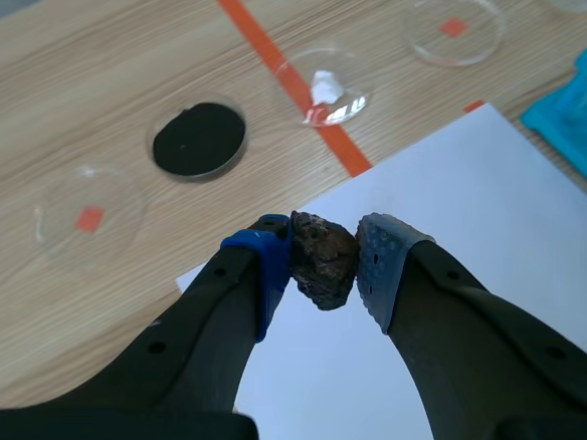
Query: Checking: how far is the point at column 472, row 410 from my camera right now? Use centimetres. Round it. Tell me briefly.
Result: The depth of the point at column 472, row 410 is 8 cm.
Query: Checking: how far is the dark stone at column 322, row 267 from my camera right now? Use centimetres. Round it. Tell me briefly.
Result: The depth of the dark stone at column 322, row 267 is 13 cm.
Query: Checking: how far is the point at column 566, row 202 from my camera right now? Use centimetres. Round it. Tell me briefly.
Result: The depth of the point at column 566, row 202 is 29 cm.
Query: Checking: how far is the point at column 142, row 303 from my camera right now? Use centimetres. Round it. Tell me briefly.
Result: The depth of the point at column 142, row 303 is 29 cm.
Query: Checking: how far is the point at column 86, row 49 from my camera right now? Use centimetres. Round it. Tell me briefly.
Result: The depth of the point at column 86, row 49 is 41 cm.
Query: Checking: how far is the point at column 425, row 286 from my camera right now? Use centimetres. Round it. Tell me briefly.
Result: The depth of the point at column 425, row 286 is 10 cm.
